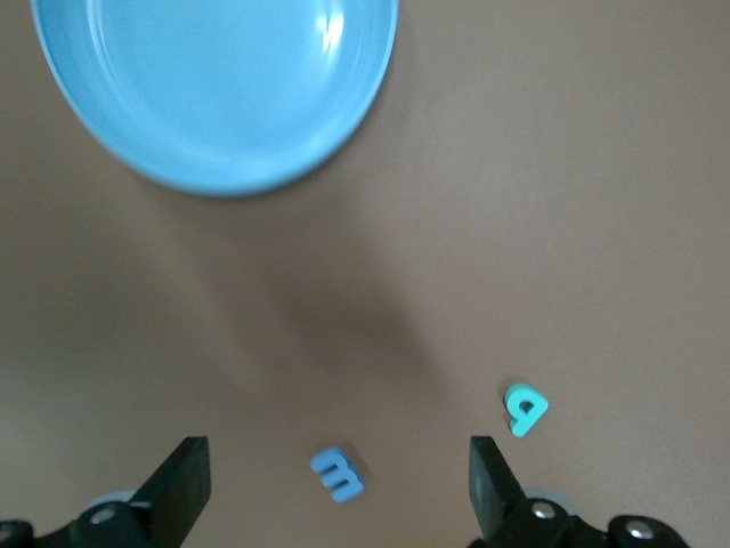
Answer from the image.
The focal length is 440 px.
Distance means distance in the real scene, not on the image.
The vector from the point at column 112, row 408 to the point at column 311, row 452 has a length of 6 in.
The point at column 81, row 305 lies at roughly 12 in from the camera.
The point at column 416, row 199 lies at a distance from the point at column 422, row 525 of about 9 in.
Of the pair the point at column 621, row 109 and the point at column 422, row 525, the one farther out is the point at column 422, row 525.
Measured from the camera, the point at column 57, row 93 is 11 in away.
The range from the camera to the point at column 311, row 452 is 12 in.
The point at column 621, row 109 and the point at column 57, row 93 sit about 14 in from each other.
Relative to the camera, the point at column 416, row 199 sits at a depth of 11 in.
